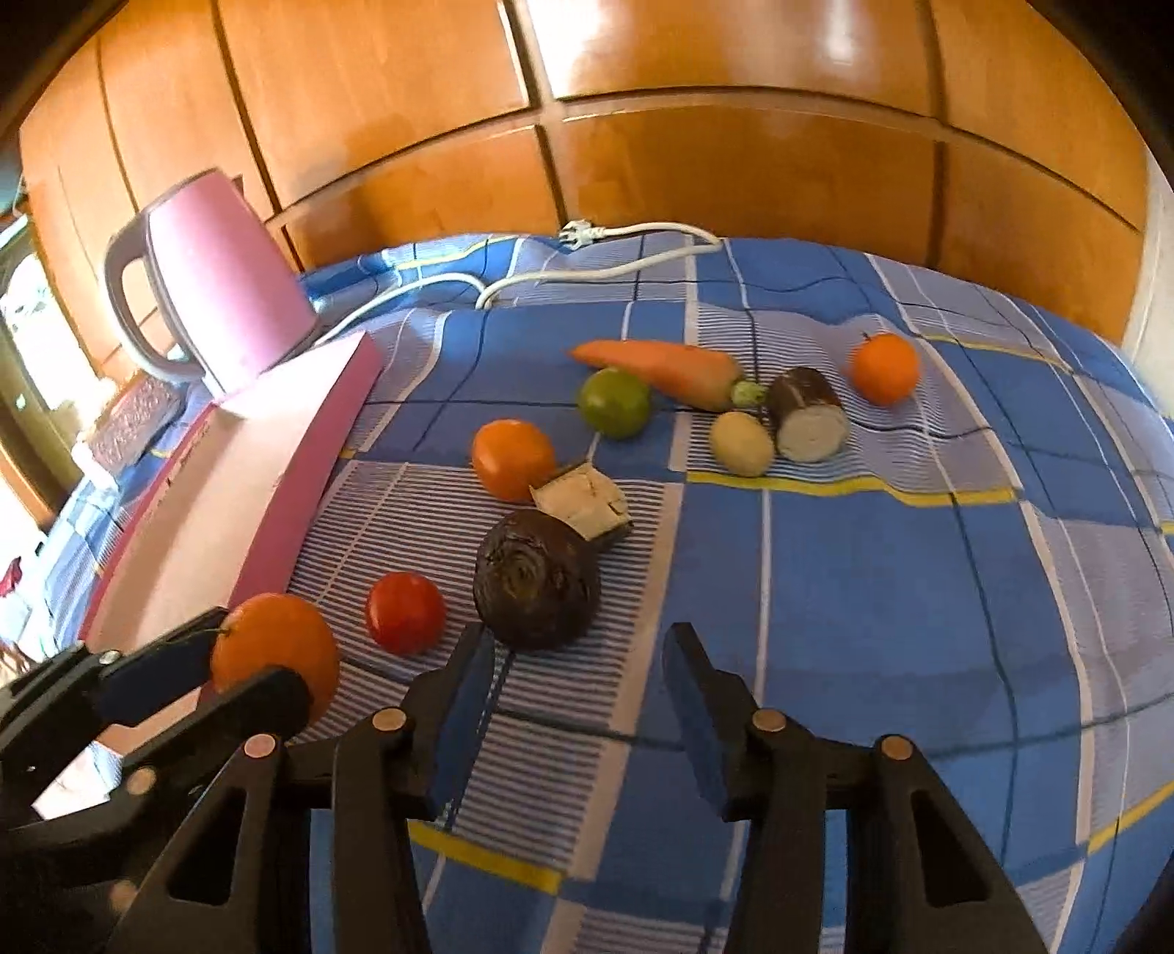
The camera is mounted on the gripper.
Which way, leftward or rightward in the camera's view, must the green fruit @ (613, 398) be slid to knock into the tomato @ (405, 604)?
leftward
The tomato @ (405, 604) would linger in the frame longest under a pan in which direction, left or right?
left
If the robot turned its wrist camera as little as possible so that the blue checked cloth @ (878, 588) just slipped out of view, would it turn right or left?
left
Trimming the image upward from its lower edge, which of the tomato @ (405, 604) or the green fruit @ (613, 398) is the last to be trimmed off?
the green fruit
